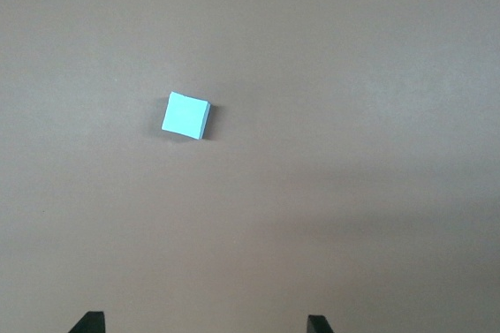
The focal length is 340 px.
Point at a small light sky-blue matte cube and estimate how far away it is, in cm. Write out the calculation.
Location: (186, 112)
Endpoints: (166, 110), (206, 121)
Size in the image = sqrt((206 - 166)^2 + (121 - 110)^2) = 41 px
Real size ≈ 6.3 cm
Depth = focal length * real size / size in the image = 340 * 6.3 / 41 = 52.2 cm
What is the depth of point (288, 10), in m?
0.549
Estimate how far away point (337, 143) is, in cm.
59.1
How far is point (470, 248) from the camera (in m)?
0.626
